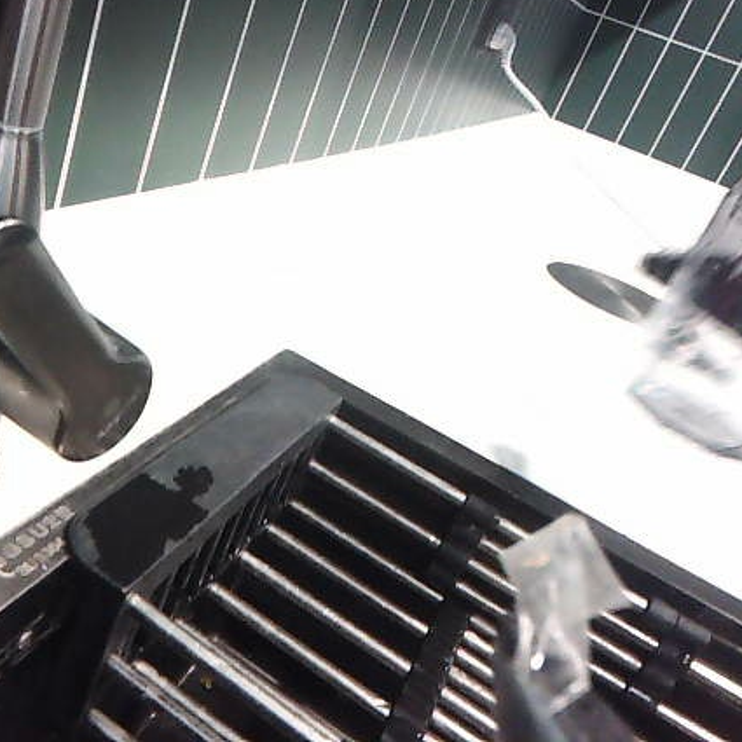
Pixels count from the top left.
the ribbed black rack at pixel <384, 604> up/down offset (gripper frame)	Down by 10 in
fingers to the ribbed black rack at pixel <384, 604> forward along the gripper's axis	9 in
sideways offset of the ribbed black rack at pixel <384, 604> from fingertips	Right by 3 in
